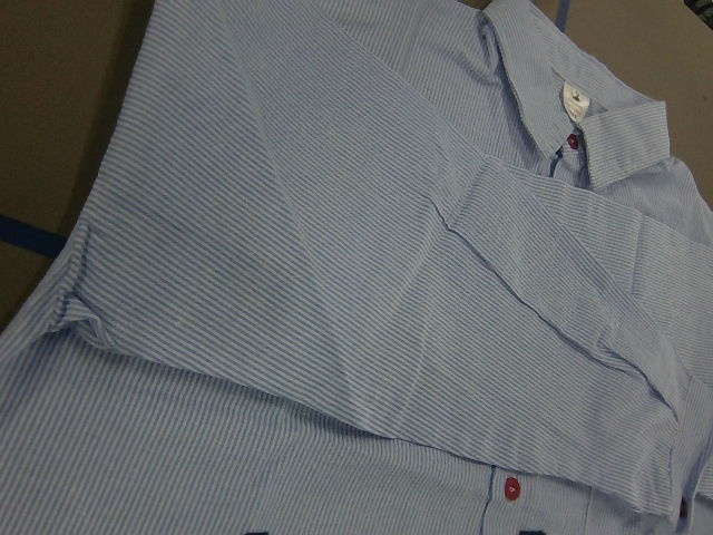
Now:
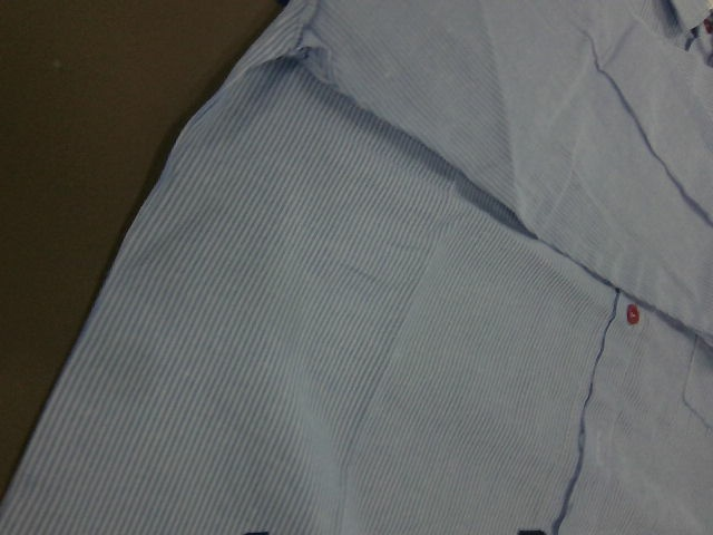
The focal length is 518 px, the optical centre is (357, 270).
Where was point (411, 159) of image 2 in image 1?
[227, 397]
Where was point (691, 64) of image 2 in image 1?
[556, 191]
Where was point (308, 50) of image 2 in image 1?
[74, 323]
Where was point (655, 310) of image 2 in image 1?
[538, 475]
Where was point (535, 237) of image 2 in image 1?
[388, 439]
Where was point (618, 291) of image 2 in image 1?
[494, 467]
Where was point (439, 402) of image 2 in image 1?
out of view
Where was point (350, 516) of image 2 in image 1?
out of view
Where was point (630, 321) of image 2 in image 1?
[509, 497]
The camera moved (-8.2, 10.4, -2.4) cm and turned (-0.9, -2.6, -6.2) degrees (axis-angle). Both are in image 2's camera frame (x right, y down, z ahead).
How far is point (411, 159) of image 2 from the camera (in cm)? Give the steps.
Same point in image 1: (227, 397)
Lens distortion: small
Corrected for the turn = (227, 397) rotated by (0.9, 2.6, 6.2) degrees = (240, 374)
Disparity in y = 374 − 159 = 215 px
Pixels from centre = 374 − 270 = 104 px
Depth = (focal length × move down − pixels from centre × move ahead) / disparity = (518 × 10.4 − 104 × (-2.4)) / 215 = (5387.2 − (-249.6)) / 215 = 5636.8 / 215 = 26.2 cm
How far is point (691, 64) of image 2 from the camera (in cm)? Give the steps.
Same point in image 1: (556, 191)
Lens distortion: small
Corrected for the turn = (556, 191) rotated by (0.9, 2.6, 6.2) degrees = (592, 205)
Disparity in y = 205 − 64 = 141 px
Pixels from centre = 205 − 270 = -65 px
Depth = (focal length × move down − pixels from centre × move ahead) / disparity = (518 × 10.4 − (-65) × (-2.4)) / 141 = (5387.2 − 156) / 141 = 5231.2 / 141 = 37.1 cm
